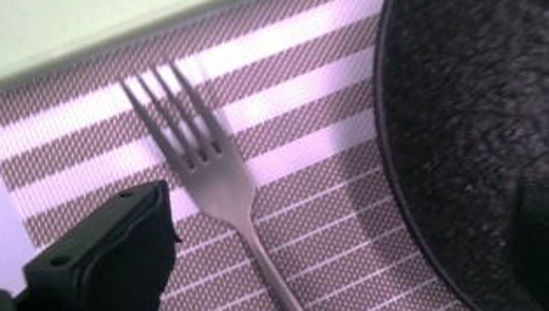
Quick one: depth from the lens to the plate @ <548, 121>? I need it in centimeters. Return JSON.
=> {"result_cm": 14.4}
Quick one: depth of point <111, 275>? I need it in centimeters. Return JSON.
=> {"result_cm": 6.8}
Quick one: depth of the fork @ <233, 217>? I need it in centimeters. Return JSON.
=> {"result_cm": 14.5}
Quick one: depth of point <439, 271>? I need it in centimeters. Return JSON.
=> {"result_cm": 12.5}
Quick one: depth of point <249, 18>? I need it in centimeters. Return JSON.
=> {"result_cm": 15.2}
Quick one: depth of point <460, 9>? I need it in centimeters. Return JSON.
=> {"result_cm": 13.8}
